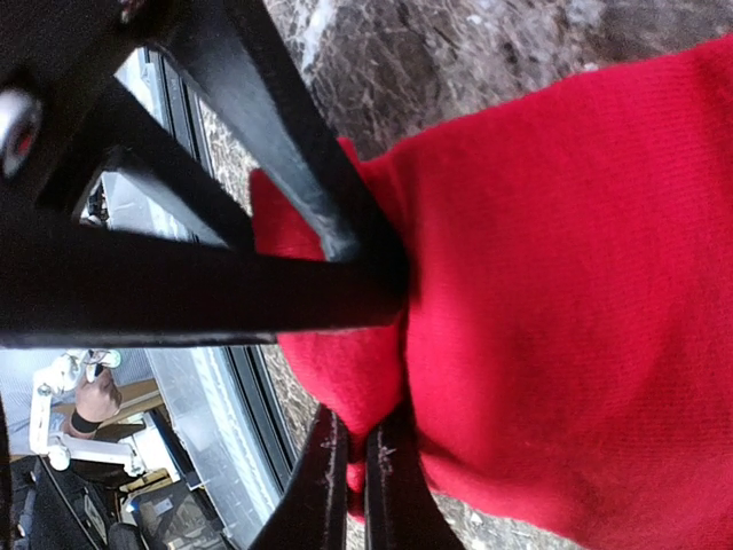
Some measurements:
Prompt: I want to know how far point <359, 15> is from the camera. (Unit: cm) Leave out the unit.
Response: 7

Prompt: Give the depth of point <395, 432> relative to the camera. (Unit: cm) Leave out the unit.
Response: 6

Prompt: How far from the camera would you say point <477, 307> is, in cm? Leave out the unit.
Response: 6

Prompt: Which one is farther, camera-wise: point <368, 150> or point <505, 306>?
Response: point <368, 150>

